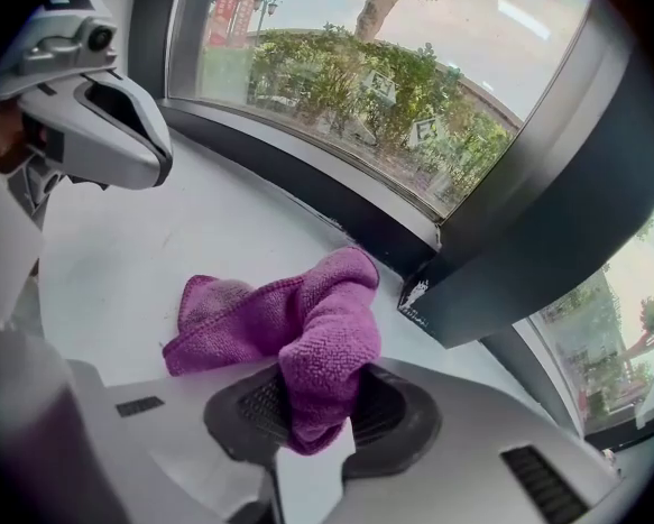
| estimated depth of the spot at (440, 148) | 6.2 inches |
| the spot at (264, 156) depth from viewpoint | 7.4 inches |
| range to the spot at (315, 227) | 7.4 inches |
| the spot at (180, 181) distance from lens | 6.8 inches |
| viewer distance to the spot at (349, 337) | 2.7 inches |
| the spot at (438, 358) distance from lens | 5.4 inches |
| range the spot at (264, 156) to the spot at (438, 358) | 11.9 inches |
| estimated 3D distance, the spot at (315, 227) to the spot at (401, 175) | 5.3 inches |
